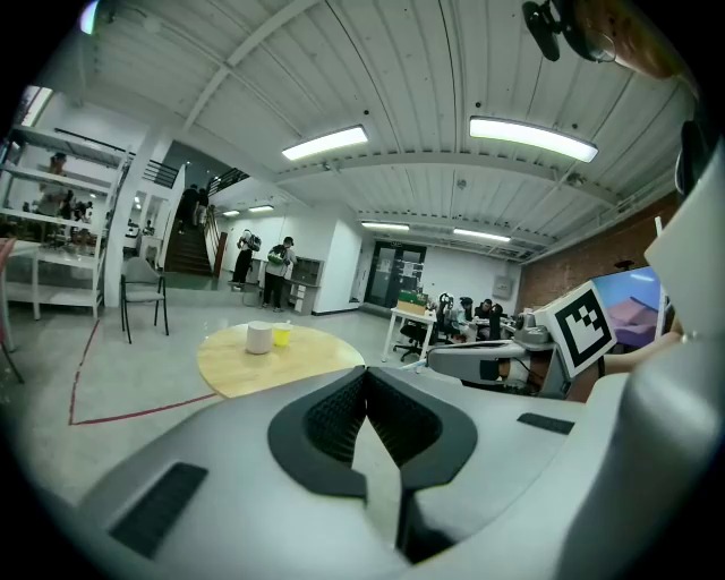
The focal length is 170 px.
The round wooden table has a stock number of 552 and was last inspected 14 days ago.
Between the table seen at (296, 360) and pixel (515, 272), which is further from where the shot was taken?
Answer: pixel (515, 272)
Which is closest to the camera between pixel (241, 154) and pixel (240, 221)?
Answer: pixel (241, 154)
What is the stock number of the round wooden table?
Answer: The round wooden table's stock number is 552.
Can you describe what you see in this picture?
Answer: I see a large indoor workspace with a round wooden table holding two small containers, a folding chair, metal shelves, a staircase and several people in the background, with my gripper in the foreground.
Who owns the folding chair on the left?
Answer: I can't tell from a photo.
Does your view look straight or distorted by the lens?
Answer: It's distorted by a wide fisheye lens, with curved lines and dark corners.
